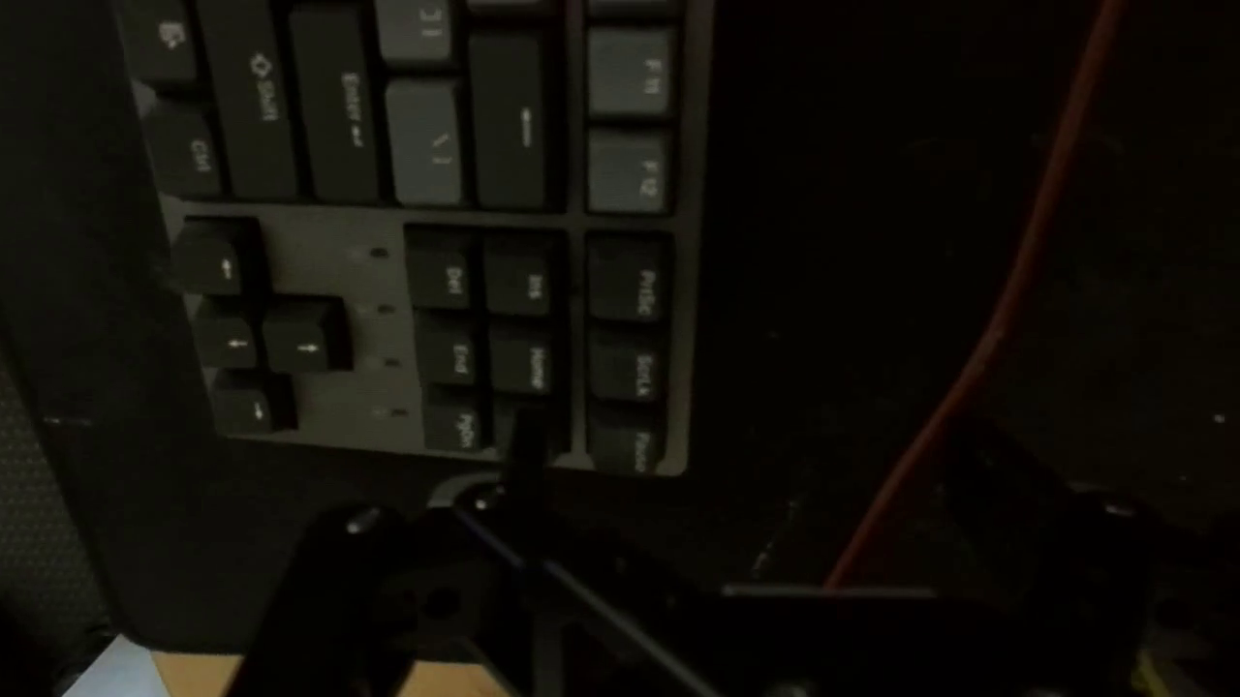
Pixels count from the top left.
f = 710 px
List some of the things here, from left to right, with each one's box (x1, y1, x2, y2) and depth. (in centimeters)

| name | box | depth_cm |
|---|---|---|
| black desk mat | [0, 0, 1092, 651] | 16.3 |
| gray mechanical keyboard | [116, 0, 713, 475] | 15.6 |

